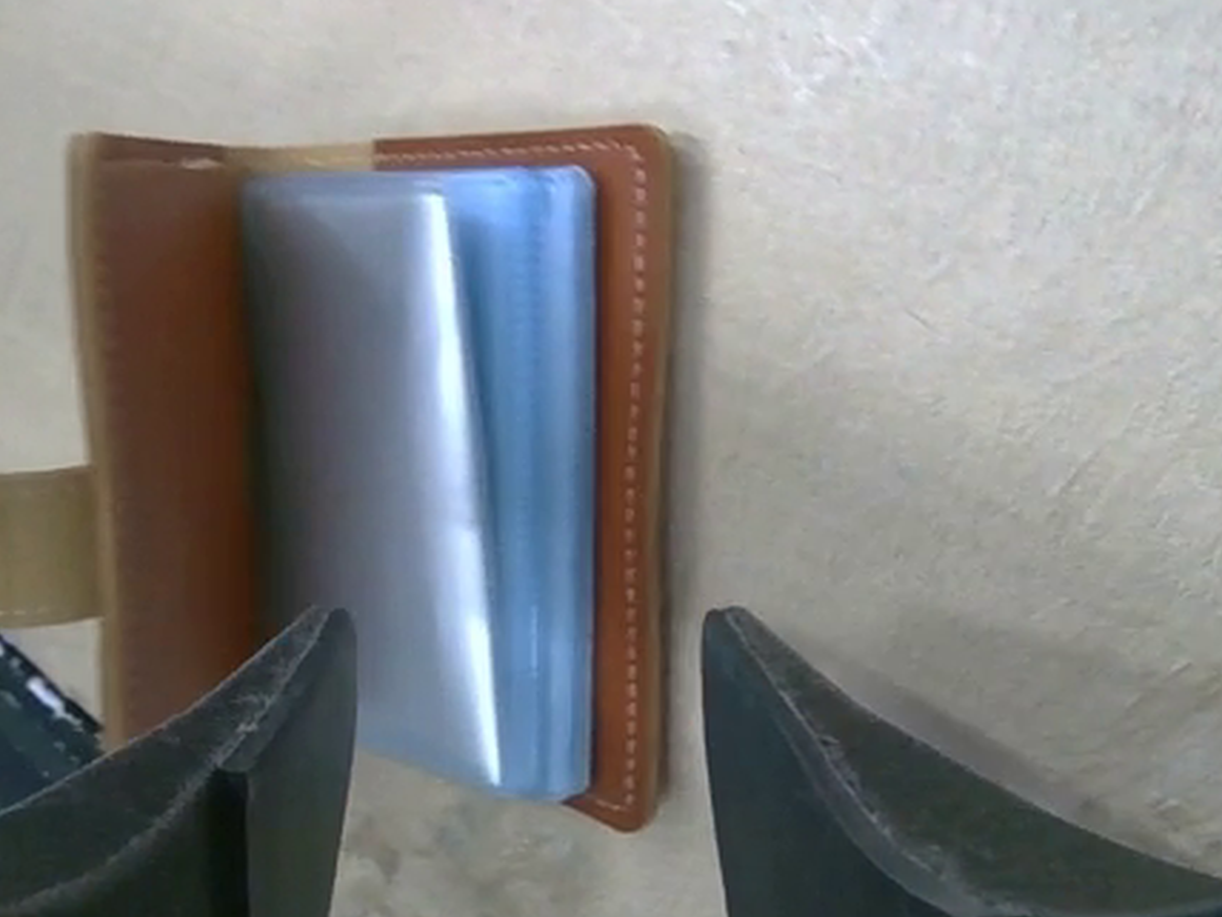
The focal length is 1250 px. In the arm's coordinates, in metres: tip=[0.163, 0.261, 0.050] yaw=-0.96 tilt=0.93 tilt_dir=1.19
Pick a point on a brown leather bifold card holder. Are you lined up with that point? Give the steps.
Brown leather bifold card holder: at (118, 541)
Spot straight below the gripper: (697, 573)
Gap right in the image ≈ -0.058 m
Gap up in the image ≈ 0.006 m
Image right, in the arm's axes = (cos(yaw), sin(yaw)) = (cos(-0.96), sin(-0.96)) = (0.574, -0.819)
Image up, in the arm's axes = (-sin(yaw), cos(yaw)) = (0.819, 0.574)
Move = gap right × image right + gap up × image up = -0.058 × (0.574, -0.819) + 0.006 × (0.819, 0.574) = (-0.028, 0.051) m
New position = tip + move = (0.163, 0.261) + (-0.028, 0.051) = (0.135, 0.312) m
Length of the move = √((-0.028)² + 0.051²) = 0.058 m
Lined up (within 0.02 m)? 0.058 ≥ 0.02, so no
